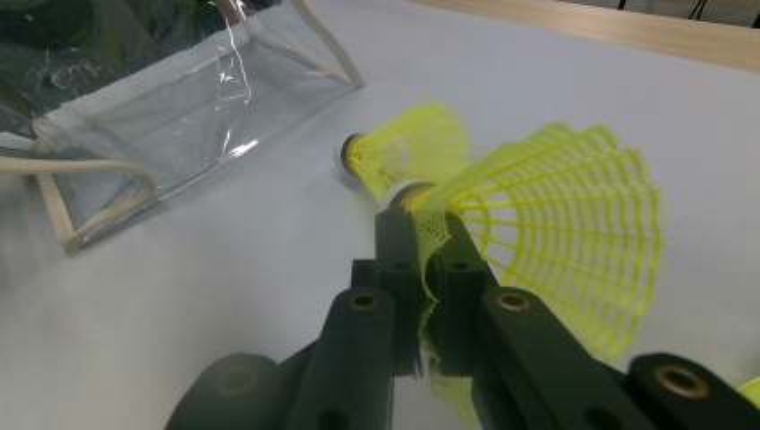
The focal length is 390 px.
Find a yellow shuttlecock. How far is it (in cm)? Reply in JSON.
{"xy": [414, 149], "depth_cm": 22.2}
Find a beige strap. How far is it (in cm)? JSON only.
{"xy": [65, 226], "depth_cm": 26.1}
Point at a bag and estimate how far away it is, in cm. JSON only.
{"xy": [151, 85], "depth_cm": 41.6}
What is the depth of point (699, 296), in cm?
15.9
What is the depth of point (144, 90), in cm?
41.0
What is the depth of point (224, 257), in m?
0.23
